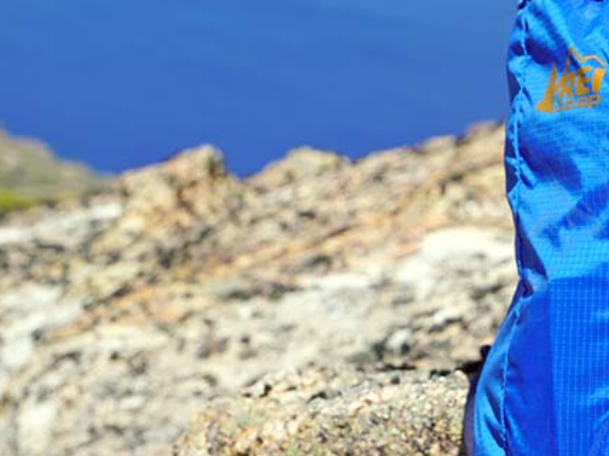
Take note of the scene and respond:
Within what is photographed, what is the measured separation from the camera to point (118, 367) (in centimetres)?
582

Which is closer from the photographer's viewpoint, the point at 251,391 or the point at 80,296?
the point at 251,391

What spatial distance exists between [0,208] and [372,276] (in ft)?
43.3

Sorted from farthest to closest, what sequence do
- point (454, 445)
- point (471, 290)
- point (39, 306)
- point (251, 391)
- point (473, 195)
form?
point (39, 306)
point (473, 195)
point (471, 290)
point (251, 391)
point (454, 445)

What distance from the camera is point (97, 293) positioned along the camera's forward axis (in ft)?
24.1

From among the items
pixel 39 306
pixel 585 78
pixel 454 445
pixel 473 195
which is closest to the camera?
pixel 585 78

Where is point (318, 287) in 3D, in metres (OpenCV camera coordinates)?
(0.07, 0.29, 5.95)

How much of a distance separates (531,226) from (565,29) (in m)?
0.43

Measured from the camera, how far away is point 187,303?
626 centimetres

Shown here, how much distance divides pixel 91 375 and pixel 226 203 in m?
2.69

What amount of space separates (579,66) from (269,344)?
3325 mm

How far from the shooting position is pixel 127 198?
848 cm

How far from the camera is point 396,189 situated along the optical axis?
279 inches

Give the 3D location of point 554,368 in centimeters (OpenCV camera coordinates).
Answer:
(50, 28, 243)

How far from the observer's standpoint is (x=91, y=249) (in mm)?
7992

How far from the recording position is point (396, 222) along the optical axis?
641cm

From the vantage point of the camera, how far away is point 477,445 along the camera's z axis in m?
2.64

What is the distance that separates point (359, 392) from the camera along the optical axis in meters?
3.44

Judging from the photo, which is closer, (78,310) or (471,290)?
(471,290)

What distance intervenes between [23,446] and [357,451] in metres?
2.76

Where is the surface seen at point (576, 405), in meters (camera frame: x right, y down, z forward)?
(0.53, 0.35, 2.38)

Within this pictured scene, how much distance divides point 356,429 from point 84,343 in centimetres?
318
